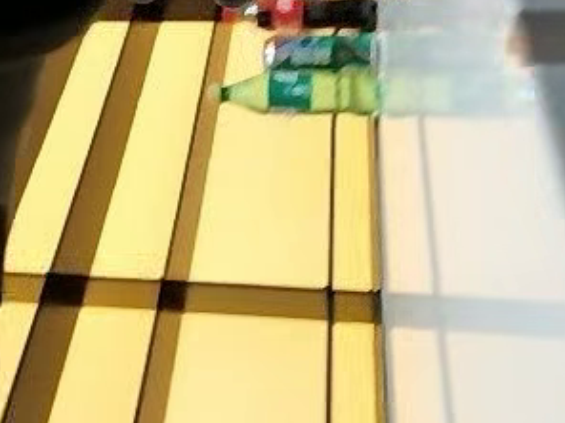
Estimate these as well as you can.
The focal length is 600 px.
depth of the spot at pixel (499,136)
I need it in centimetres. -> It's roughly 22.8 cm from the lens.
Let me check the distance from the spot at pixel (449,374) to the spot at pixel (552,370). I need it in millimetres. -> My estimate is 323 mm.
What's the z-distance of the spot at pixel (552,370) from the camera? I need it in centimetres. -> It's about 17.7 cm away.
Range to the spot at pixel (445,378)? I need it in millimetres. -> 492 mm from the camera.
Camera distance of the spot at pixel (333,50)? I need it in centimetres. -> Maybe 73.2 cm.
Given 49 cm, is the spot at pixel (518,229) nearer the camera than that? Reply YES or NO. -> YES
